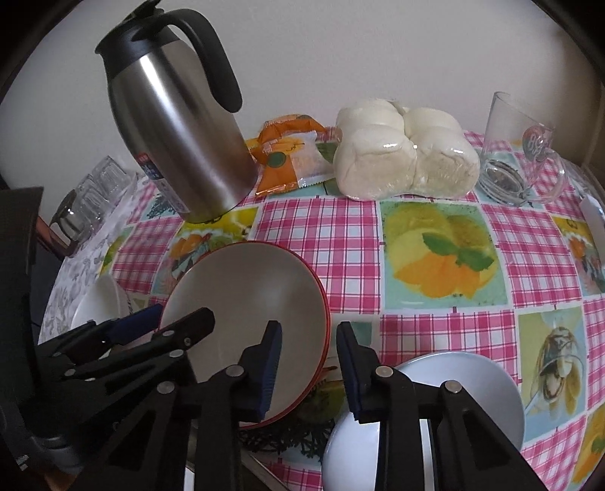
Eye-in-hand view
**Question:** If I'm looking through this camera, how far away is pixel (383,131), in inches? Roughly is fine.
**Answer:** approximately 7 in

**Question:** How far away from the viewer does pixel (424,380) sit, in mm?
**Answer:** approximately 97 mm

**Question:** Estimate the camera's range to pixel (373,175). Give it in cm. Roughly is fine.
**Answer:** approximately 19 cm

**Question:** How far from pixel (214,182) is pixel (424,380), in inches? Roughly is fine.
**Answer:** approximately 10 in

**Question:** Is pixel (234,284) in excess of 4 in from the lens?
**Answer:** yes

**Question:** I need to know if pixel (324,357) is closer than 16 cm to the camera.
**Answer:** yes

